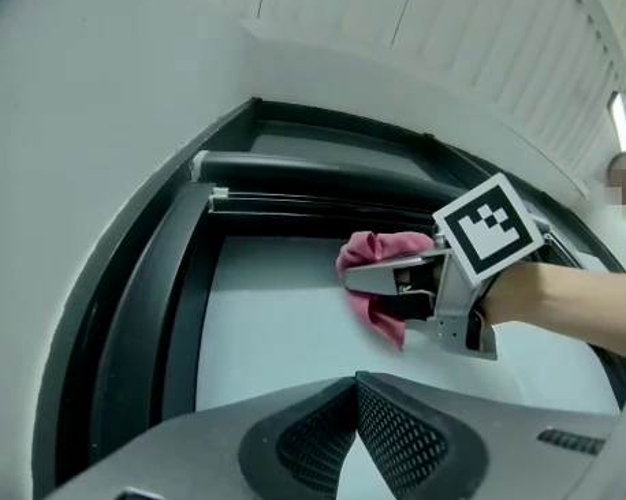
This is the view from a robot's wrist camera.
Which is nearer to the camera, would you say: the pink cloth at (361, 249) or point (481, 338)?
point (481, 338)
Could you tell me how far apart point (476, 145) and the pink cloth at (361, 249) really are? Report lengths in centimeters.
161.8 cm
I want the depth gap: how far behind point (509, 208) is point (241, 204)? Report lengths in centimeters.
13.5 cm
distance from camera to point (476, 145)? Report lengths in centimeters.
113.2 cm
